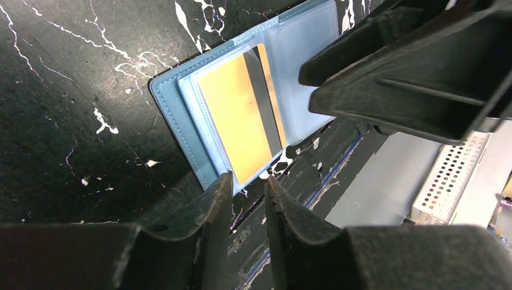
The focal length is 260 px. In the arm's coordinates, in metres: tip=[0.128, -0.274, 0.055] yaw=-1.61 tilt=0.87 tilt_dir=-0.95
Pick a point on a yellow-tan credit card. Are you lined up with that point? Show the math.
Yellow-tan credit card: at (238, 124)
Going straight down, the gripper lands at: (210, 159)
Gap right in the image ≈ 0.023 m
Gap up in the image ≈ 0.020 m
Image right, in the arm's axes = (cos(yaw), sin(yaw)) = (cos(-1.61), sin(-1.61)) = (-0.039, -0.999)
Image up, in the arm's axes = (-sin(yaw), cos(yaw)) = (0.999, -0.039)
Move = gap right · image right + gap up · image up = 0.023 · (-0.039, -0.999) + 0.020 · (0.999, -0.039) = (0.019, -0.024) m
Goal = tip + move = (0.128, -0.274) + (0.019, -0.024) = (0.147, -0.298) m
Distance to move = √(0.019² + (-0.024)²) = 0.031 m
Lined up (within 0.02 m)? 0.031 ≥ 0.02, so no
